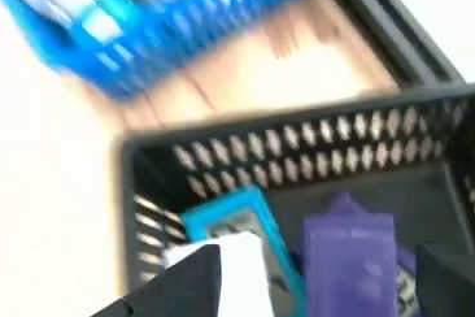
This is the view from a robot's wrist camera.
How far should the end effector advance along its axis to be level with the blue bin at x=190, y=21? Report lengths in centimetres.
9.9
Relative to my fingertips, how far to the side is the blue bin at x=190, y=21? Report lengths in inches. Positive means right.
-2.1
